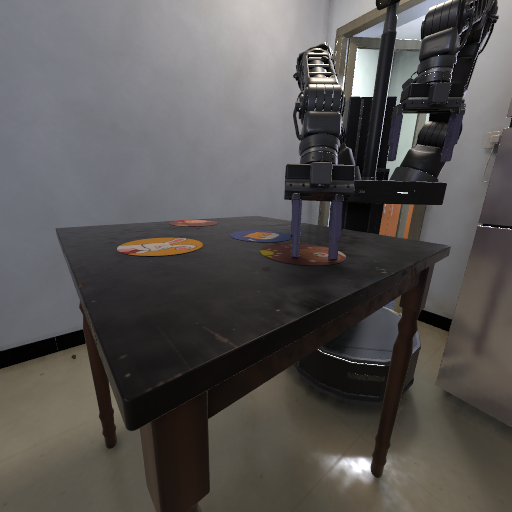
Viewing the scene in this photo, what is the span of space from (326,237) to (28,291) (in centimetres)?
139.9

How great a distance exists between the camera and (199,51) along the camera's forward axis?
1412 mm

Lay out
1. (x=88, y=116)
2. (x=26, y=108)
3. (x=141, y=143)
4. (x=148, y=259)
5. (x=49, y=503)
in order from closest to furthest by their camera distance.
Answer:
(x=148, y=259) < (x=49, y=503) < (x=26, y=108) < (x=88, y=116) < (x=141, y=143)

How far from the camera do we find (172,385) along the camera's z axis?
0.155 metres

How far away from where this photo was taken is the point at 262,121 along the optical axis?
1.780 m

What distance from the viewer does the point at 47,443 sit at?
844 mm

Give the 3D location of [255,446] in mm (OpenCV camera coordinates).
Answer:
(-2, 661, 855)

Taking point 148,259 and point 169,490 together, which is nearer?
point 169,490

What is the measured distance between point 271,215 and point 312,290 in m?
1.781

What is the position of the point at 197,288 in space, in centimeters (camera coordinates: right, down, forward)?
(-7.0, 3.9, 29.4)

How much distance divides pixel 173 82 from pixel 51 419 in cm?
166.7

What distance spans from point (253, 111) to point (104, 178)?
107.3cm

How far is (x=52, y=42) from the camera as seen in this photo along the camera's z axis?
1.045m

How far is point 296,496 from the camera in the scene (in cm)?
71.9

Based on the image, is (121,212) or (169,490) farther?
(121,212)

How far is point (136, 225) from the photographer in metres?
0.737

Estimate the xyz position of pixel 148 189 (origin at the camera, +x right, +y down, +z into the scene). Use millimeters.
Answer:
(-614, -380, 1408)

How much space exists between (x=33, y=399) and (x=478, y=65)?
2680 mm

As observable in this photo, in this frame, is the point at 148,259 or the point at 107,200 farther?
the point at 107,200

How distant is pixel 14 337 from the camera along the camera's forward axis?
1185 mm

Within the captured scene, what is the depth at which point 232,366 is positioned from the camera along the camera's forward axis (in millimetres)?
187

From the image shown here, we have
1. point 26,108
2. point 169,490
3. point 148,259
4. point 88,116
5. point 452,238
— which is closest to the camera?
point 169,490

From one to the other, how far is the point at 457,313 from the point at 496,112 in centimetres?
113.4
